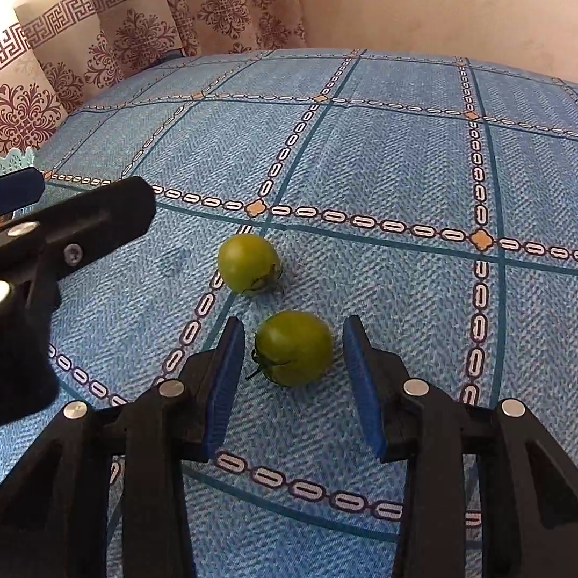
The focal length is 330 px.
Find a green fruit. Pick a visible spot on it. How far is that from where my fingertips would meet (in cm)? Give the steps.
Where the fingertips would meet: pixel (296, 332), depth ~ 12.9 cm
Green fruit: pixel (291, 353), depth ~ 11.3 cm
Ahead = object depth - fingertip depth = 11.3 - 12.9 = -1.6 cm
Right of the fingertips ~ -0.2 cm
Down from the fingertips ~ 0.3 cm
Total distance = sqrt(ahead**2 + right**2 + down**2) = sqrt((-1.6)**2 + (-0.2)**2 + 0.3**2) = 1.6 cm
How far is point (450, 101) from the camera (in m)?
0.243
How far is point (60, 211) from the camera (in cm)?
6.6
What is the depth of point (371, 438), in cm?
7.1
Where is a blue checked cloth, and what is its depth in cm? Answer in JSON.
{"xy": [515, 232], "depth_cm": 14.9}
